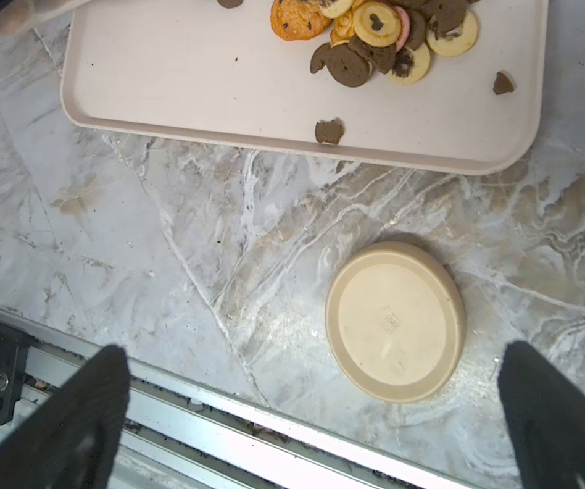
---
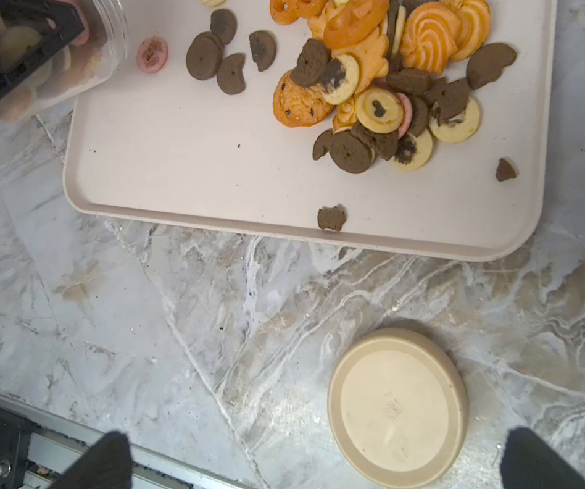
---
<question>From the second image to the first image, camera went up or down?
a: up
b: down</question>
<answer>b</answer>
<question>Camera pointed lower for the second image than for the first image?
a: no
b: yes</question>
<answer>a</answer>
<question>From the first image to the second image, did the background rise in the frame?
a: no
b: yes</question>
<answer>a</answer>
